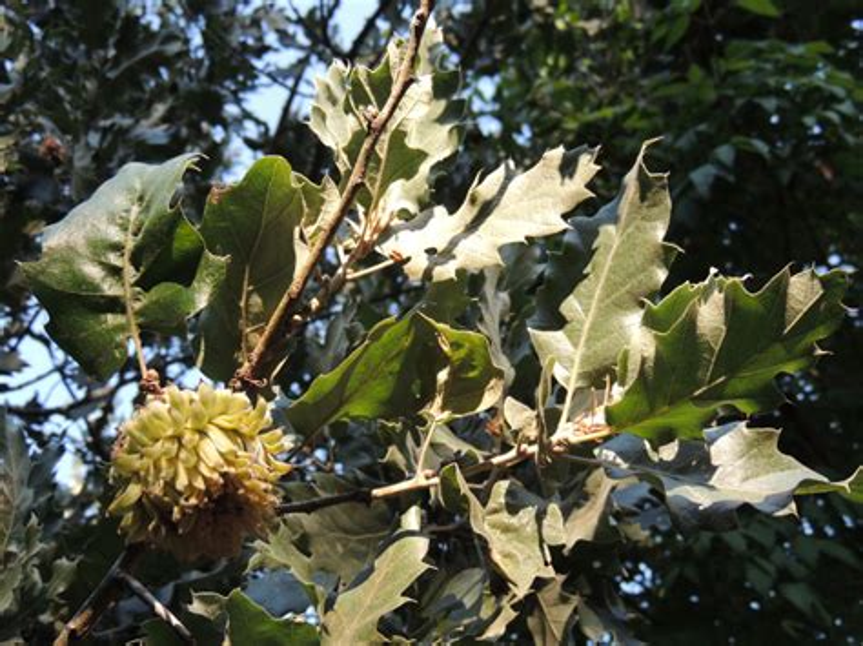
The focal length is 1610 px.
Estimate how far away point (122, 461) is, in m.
0.389
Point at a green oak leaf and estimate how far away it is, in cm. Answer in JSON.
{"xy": [605, 279], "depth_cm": 45.1}
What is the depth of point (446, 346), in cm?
42.4
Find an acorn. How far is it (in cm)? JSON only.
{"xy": [197, 472], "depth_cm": 38.4}
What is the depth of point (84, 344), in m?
0.419
